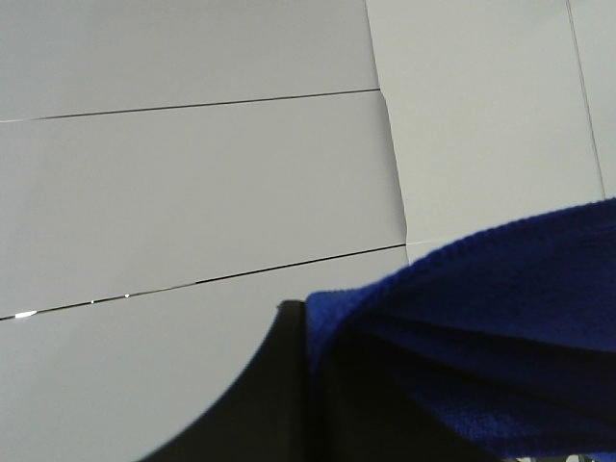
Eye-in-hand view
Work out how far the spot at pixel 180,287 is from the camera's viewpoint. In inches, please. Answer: 40.7 inches.
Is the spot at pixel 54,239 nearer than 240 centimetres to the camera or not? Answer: Yep.
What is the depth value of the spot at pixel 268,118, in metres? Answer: 1.111 metres.
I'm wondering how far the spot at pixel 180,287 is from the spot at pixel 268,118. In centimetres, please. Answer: 43.0 centimetres.
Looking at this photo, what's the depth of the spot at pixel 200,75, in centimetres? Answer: 109.0 centimetres.
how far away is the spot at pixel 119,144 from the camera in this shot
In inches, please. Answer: 40.9 inches.
